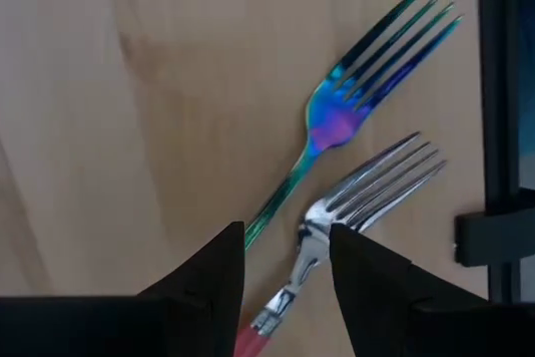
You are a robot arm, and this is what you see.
gripper needs to line up with the black rail @ (497, 150). which way should it move sideways, left or right?
=> right
Moving the black rail @ (497, 150) horizontally to reach the red-handled fork @ (362, 196): right or left?
=> left
Tell me the move, in the camera's own directions (left/right, up/down, forward/back), that brings the iridescent fork @ (336, 110) to where the red-handled fork @ (362, 196) is.
=> right by 1.5cm, then down by 3.6cm, then forward by 1.2cm
down or up in the image to bring the gripper closer to the black rail @ (497, 150)?
=> up
